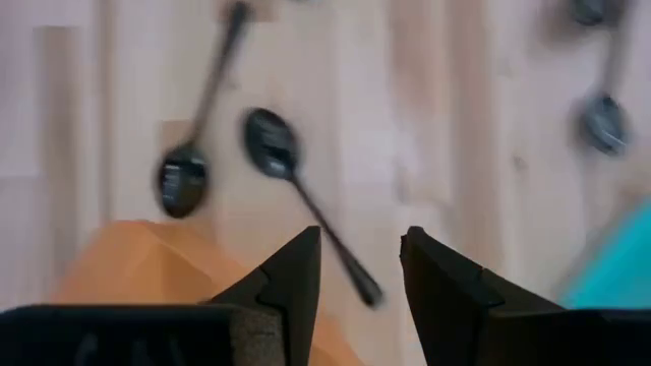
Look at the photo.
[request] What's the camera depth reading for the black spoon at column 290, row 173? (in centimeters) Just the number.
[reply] 24.7
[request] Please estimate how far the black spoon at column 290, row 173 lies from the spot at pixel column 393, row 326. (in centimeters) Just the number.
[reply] 14.0
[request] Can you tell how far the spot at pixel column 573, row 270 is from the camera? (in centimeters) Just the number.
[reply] 25.8
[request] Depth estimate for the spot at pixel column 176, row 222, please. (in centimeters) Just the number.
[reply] 24.4
